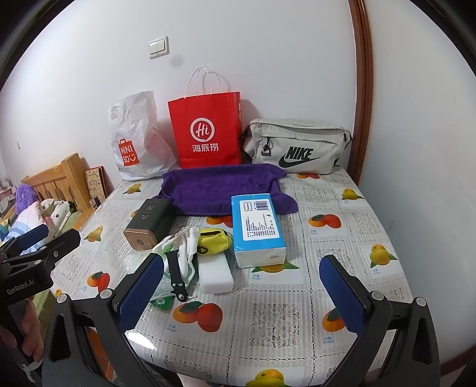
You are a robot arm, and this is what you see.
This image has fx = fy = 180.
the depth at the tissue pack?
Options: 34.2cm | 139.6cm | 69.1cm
34.2cm

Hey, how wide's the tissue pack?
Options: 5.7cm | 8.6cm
8.6cm

